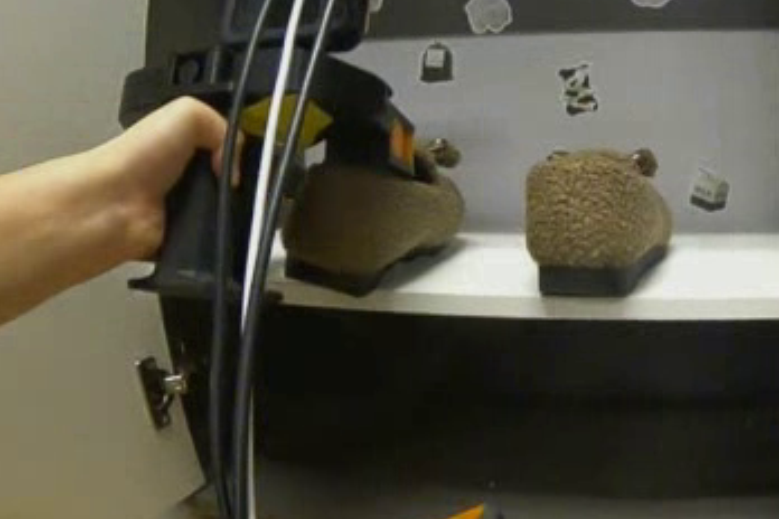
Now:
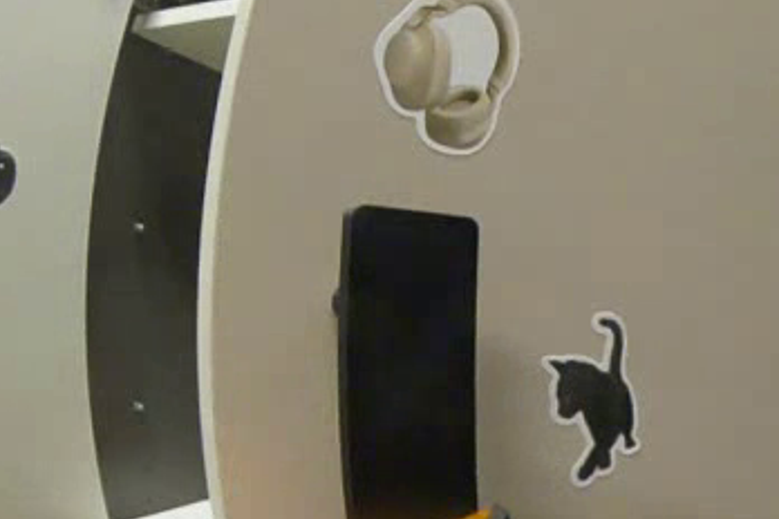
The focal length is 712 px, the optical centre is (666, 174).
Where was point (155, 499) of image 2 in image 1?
hidden
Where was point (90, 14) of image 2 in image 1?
out of view
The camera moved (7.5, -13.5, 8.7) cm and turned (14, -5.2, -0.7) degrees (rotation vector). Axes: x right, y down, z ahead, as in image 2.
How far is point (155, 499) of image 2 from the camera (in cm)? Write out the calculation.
Match in image 1: hidden, so can't triangulate
Estimated depth ≈ 42.4 cm
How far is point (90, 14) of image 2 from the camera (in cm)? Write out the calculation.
Match in image 1: out of view, so can't triangulate
Estimated depth ≈ 38.0 cm
